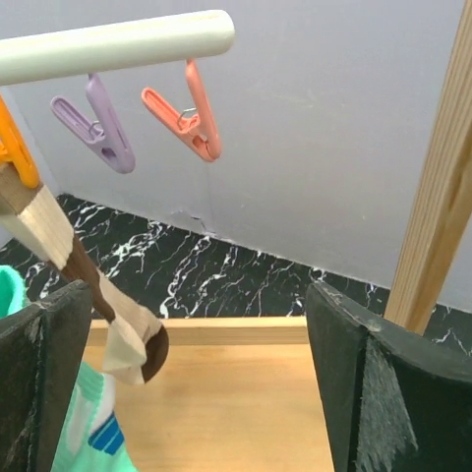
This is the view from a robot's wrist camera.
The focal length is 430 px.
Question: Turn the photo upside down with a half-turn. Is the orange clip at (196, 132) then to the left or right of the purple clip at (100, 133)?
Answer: Left

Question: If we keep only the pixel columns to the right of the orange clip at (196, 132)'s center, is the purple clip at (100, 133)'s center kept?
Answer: No

